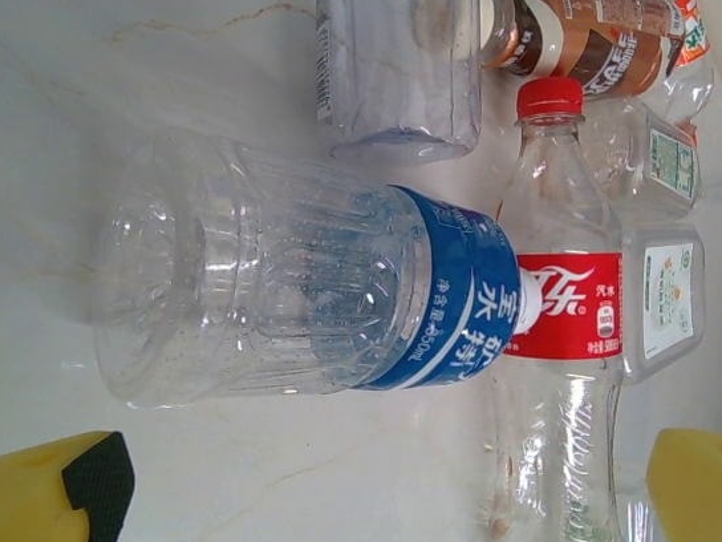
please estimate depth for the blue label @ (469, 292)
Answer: Somewhere near 153 millimeters.
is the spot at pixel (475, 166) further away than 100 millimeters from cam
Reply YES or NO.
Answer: YES
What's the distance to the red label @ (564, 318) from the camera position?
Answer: It's 218 millimeters away.
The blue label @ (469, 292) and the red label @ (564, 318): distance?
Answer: Close to 86 millimeters.
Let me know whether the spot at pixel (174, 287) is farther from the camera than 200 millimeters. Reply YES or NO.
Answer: NO
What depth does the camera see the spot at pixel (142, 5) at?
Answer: 150 millimeters.
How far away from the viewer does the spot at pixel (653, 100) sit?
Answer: 338 millimeters or so.
